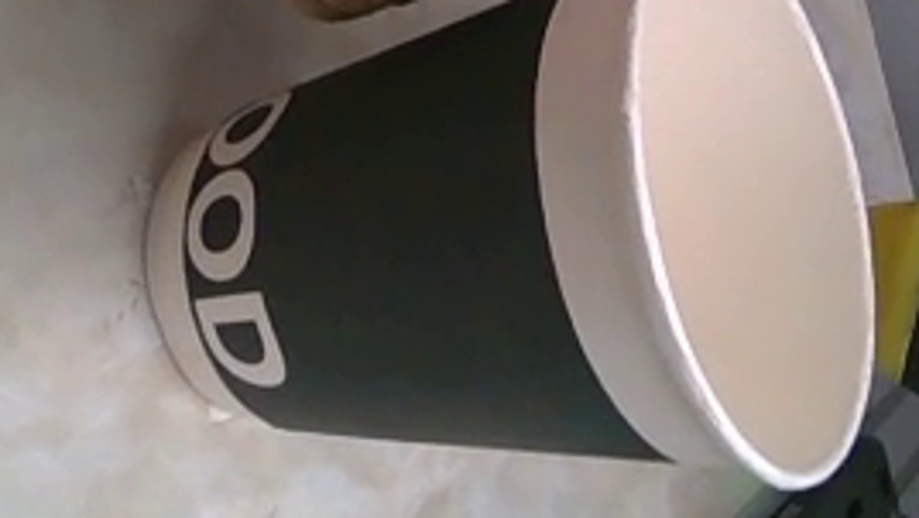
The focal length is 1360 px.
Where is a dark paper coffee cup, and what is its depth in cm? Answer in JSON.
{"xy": [564, 228], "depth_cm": 18.5}
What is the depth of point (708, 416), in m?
0.181
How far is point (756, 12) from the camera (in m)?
0.233
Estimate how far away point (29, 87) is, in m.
0.242
